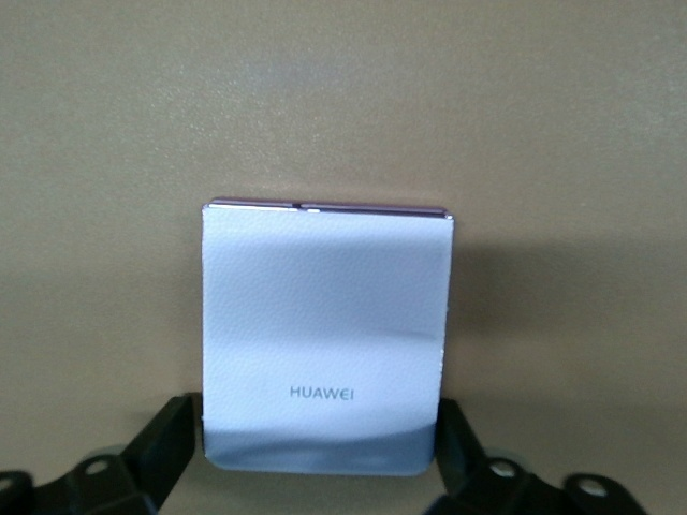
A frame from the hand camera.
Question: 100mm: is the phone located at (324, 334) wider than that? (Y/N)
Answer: N

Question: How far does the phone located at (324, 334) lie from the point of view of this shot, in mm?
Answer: Around 128mm

